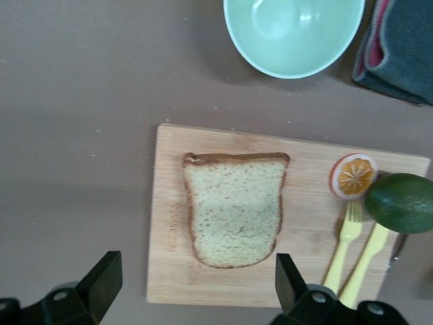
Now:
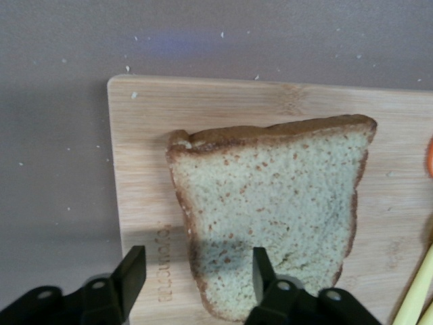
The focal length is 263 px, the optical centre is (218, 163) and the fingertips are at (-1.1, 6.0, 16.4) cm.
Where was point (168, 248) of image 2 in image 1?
[177, 216]
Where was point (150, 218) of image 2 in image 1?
[169, 197]
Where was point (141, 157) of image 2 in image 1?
[169, 164]
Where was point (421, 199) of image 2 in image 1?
[330, 207]
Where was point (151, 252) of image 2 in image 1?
[167, 218]
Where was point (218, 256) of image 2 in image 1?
[202, 221]
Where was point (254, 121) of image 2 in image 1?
[228, 151]
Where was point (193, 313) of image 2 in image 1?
[186, 263]
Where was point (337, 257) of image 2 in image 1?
[272, 233]
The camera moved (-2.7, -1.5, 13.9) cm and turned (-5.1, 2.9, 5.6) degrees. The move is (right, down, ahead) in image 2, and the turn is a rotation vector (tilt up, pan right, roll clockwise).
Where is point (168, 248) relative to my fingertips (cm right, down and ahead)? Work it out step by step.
Match in image 1: (177, 216)
Lens distortion: small
With the camera's turn undone = (177, 216) rotated by (5.1, -2.9, -5.6) degrees = (168, 197)
Disparity in y = 197 - 248 = -51 px
Pixels from centre = 197 - 163 = 34 px
Depth = (focal length * move down - pixels from centre * move ahead) / disparity = (263 * (-1.5) - 34 * 13.9) / (-51) = (-394.5 - 472.6) / (-51) = -867.1 / (-51) = 17.0 cm
Right of the camera = (x - centre x) * depth / focal length = (168 - 218) * 17.0 / 263 = -3.2 cm
Down from the camera = (y - centre y) * depth / focal length = (248 - 163) * 17.0 / 263 = 5.5 cm
Offset = (right, down, depth) - fingertips = (-3.2, 5.5, 17.0) - (-1.1, 6.0, 16.4) = (-2.1, -0.5, 0.6) cm
Would the fingertips close on that exact spot? maybe
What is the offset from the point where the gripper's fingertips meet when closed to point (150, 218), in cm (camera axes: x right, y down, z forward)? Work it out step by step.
Match in image 1: (169, 197)
Lens distortion: small
With the camera's turn undone = (169, 197) rotated by (5.1, -2.9, -5.6) degrees = (158, 179)
Disparity in y = 179 - 218 = -39 px
Pixels from centre = 179 - 163 = 16 px
Depth = (focal length * move down - pixels from centre * move ahead) / disparity = (263 * (-1.5) - 16 * 13.9) / (-39) = (-394.5 - 222.4) / (-39) = -616.9 / (-39) = 15.8 cm
Right of the camera = (x - centre x) * depth / focal length = (150 - 218) * 15.8 / 263 = -4.1 cm
Down from the camera = (y - centre y) * depth / focal length = (218 - 163) * 15.8 / 263 = 3.3 cm
Offset = (right, down, depth) - fingertips = (-4.1, 3.3, 15.8) - (-1.1, 6.0, 16.4) = (-3.0, -2.7, -0.6) cm
Would the fingertips close on that exact spot? no
